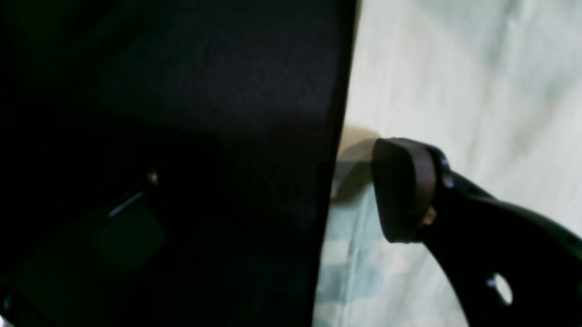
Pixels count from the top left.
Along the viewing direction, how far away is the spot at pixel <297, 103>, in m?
0.122 m.

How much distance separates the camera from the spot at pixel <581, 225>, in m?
About 0.124 m from the camera.

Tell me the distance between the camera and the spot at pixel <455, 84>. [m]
It's 0.117 m away.

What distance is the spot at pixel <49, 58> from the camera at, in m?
The depth is 0.127 m.

